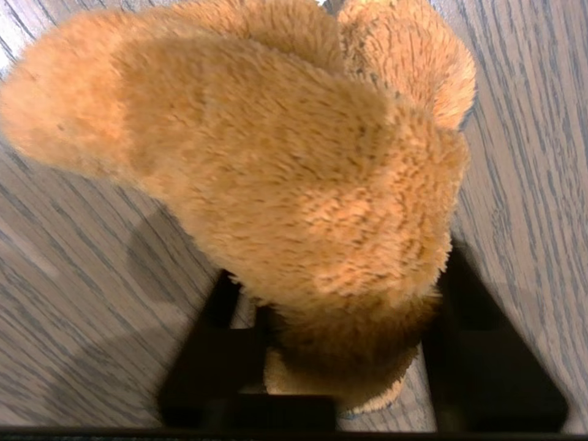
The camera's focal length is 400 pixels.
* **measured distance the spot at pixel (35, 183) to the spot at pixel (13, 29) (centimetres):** 5
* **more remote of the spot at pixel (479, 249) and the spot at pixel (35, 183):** spot at pixel (479, 249)
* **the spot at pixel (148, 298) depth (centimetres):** 17
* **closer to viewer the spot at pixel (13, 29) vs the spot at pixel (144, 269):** spot at pixel (13, 29)
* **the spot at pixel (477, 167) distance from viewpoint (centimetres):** 16
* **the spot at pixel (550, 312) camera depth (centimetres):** 20
